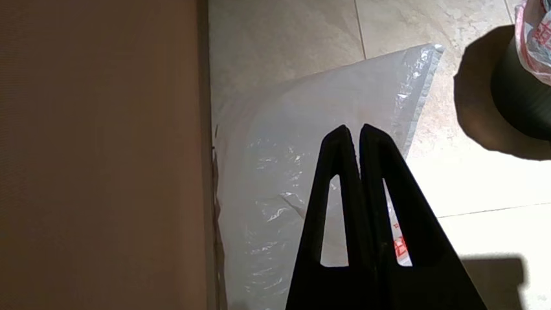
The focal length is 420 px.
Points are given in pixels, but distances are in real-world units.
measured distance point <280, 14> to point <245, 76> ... 16.3 cm
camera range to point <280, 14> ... 88.3 cm
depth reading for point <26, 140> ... 25.2 cm
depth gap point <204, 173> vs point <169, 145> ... 17.0 cm
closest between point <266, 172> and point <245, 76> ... point <266, 172>
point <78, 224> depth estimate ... 28.9 cm
